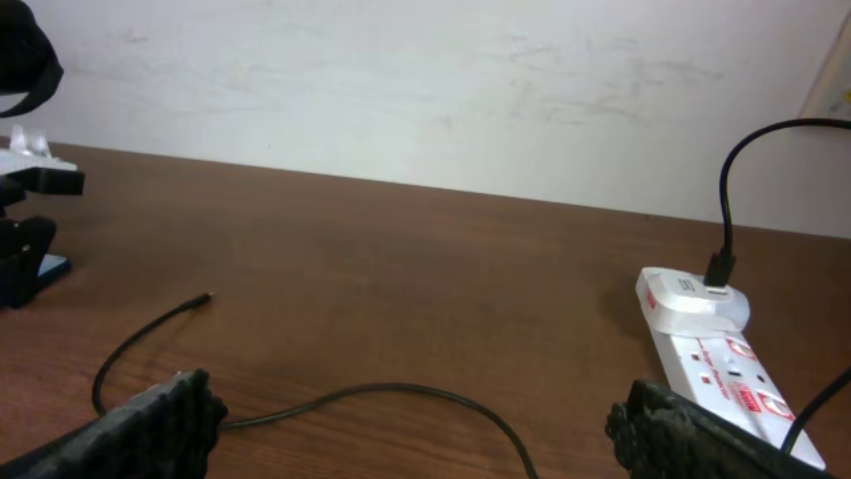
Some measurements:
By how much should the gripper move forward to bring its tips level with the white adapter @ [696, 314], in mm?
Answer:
201 mm
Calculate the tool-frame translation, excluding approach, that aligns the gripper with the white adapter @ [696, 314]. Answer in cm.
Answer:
right by 20.6 cm; down by 11.6 cm
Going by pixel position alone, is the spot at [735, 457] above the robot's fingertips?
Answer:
no
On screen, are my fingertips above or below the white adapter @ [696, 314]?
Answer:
below
